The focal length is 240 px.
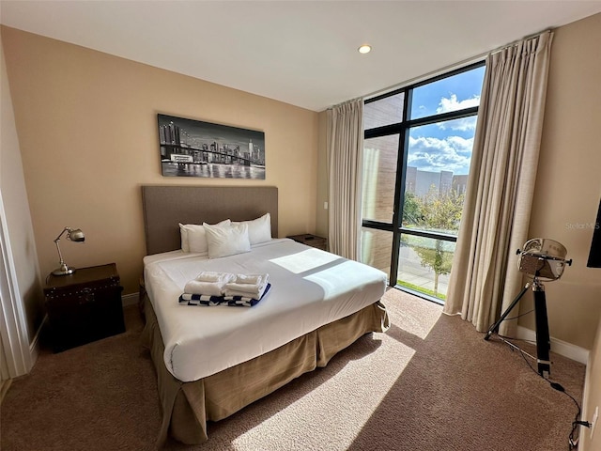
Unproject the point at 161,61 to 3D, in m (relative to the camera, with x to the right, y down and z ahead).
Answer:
(-1.43, -1.68, 2.47)

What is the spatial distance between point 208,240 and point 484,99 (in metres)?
3.07

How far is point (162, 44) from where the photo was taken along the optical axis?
85.6 inches

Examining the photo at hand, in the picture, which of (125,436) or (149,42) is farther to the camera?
(149,42)

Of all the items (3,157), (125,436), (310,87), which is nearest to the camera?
(125,436)

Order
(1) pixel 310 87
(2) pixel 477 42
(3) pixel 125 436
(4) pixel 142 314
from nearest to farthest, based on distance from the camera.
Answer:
1. (3) pixel 125 436
2. (2) pixel 477 42
3. (4) pixel 142 314
4. (1) pixel 310 87

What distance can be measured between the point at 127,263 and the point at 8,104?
163 centimetres

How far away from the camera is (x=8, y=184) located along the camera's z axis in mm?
1788

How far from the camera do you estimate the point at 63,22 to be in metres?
1.89

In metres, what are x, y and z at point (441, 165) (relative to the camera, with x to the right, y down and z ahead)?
(1.63, -0.69, 2.79)

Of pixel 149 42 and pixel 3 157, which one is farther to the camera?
pixel 149 42

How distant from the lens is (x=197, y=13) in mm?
1781

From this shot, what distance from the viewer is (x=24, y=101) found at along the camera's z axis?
2047 millimetres

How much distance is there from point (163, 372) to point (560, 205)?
3.16 m

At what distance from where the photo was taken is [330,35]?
6.57ft

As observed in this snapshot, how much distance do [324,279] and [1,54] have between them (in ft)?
10.1

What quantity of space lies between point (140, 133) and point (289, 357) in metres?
2.66

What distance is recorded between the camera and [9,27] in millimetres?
1947

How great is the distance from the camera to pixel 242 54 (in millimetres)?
2299

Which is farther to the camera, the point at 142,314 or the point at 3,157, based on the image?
the point at 142,314

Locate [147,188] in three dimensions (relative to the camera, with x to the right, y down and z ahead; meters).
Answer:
(-1.65, -0.40, 2.61)

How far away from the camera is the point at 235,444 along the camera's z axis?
4.29 ft

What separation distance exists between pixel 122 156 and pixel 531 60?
12.6 ft
